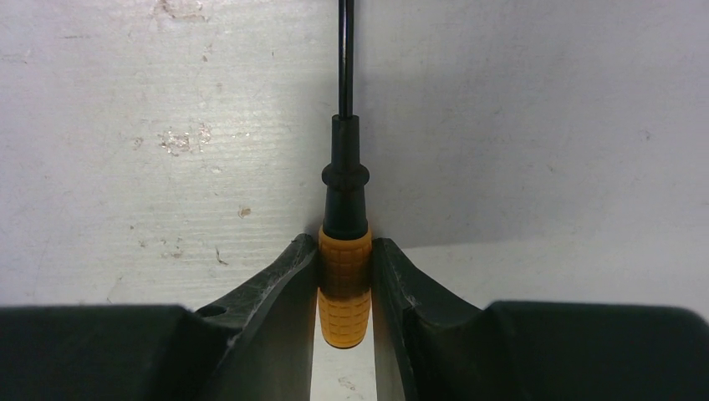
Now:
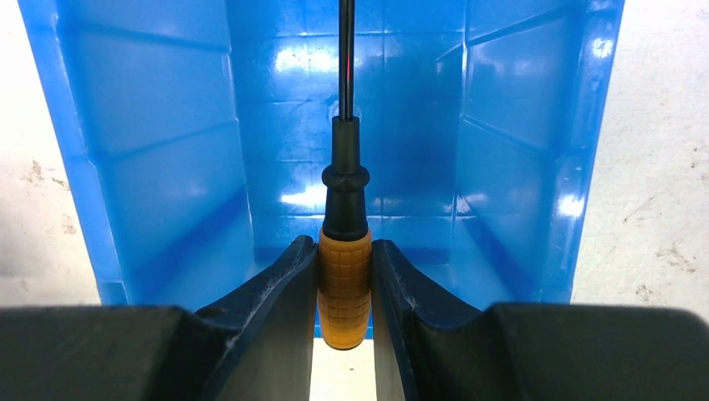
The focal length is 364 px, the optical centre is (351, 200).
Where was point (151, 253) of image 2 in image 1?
out of view
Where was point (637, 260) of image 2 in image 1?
hidden
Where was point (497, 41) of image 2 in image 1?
out of view
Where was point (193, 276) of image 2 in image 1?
out of view
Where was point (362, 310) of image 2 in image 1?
moved
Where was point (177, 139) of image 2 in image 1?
out of view
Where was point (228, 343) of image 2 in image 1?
on the gripper
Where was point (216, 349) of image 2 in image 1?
on the gripper
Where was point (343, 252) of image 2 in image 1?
moved
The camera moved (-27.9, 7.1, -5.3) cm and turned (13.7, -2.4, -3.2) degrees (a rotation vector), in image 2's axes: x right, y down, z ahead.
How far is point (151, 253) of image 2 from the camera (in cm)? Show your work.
Same point in image 1: out of view, so can't triangulate
Estimated depth ≈ 13.2 cm
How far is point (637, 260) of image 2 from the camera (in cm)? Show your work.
Same point in image 1: hidden, so can't triangulate
Estimated depth ≈ 22.3 cm
